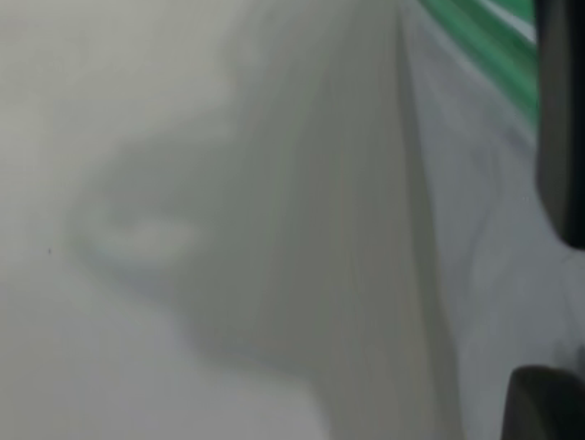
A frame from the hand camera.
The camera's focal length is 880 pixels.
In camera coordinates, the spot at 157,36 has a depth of 30.2 centimeters.
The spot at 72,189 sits 27.9 centimeters from the camera.
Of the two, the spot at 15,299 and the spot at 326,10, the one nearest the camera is the spot at 15,299.
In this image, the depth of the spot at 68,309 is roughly 26.3 centimeters.
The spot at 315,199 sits 27.9 centimeters from the camera.
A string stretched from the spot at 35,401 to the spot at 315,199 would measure 10.5 centimeters.
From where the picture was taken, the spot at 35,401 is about 25.3 centimeters away.
